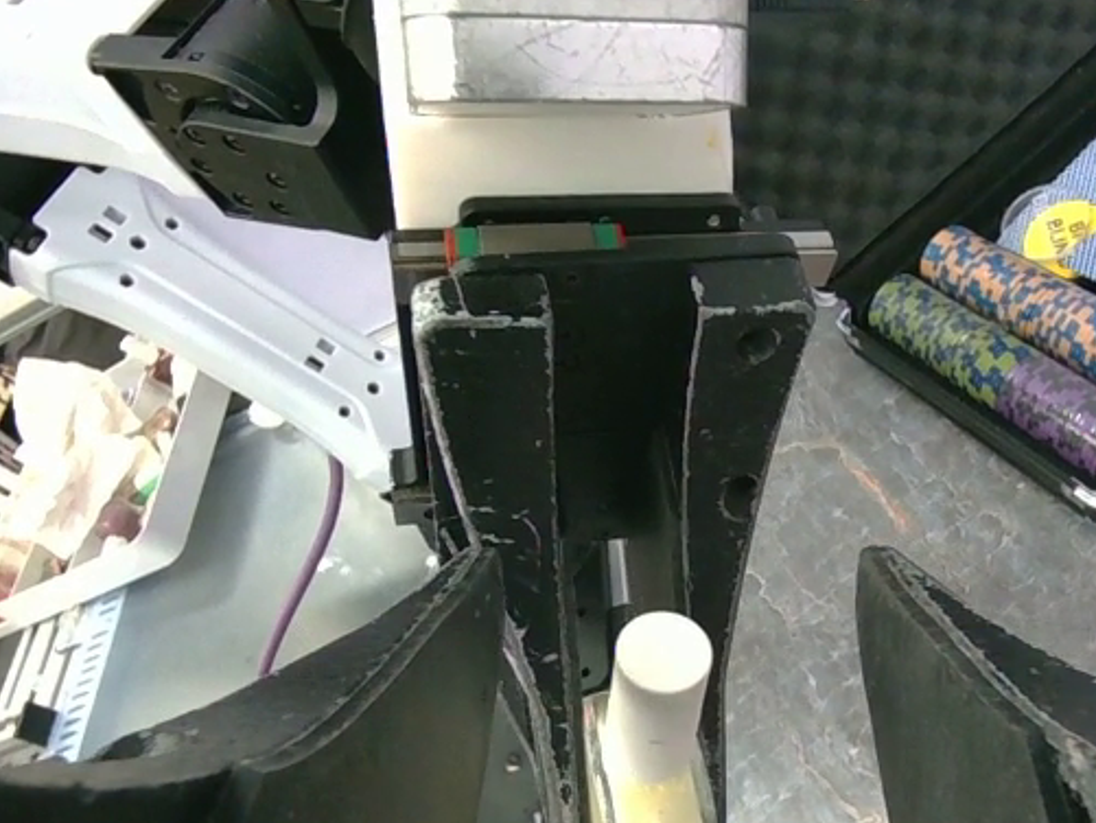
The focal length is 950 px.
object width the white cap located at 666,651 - 15 mm
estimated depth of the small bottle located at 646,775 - 165 mm
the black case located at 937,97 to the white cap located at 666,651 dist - 520 mm
